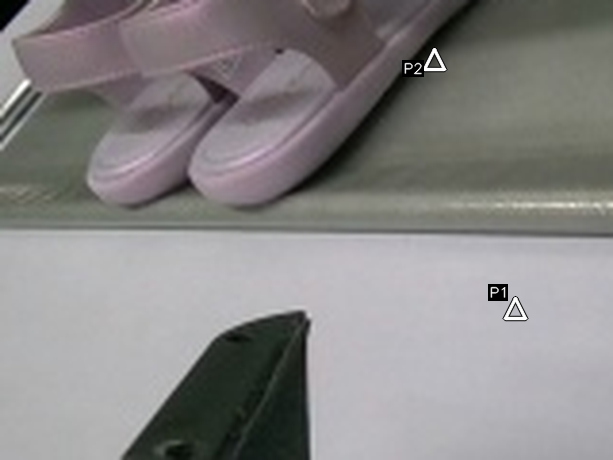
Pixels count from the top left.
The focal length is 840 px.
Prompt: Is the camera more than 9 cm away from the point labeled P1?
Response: yes

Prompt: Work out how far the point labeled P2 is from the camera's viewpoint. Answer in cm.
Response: 26.5

